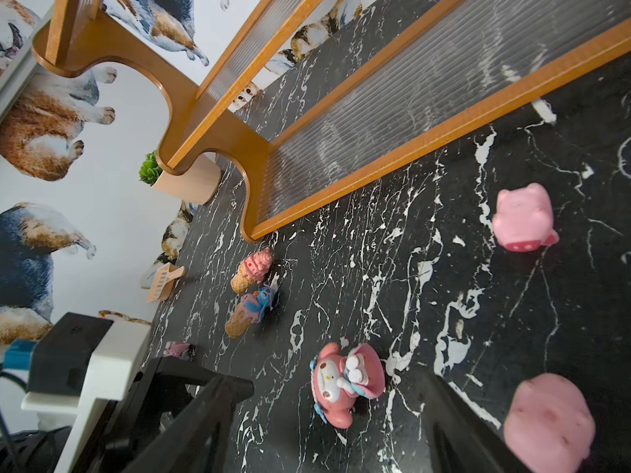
<question>how far to strafe and how far to raise or lower to aim at the small toy at (x=522, y=220)
(Unit: cm) Don't use digits.</question>
<answer>Right: twelve centimetres, then up: two centimetres.</answer>
<question>How far must you still advance to be level with the small toy at (x=522, y=220), in cm? Don't use digits.</question>
<answer>Nine centimetres.</answer>
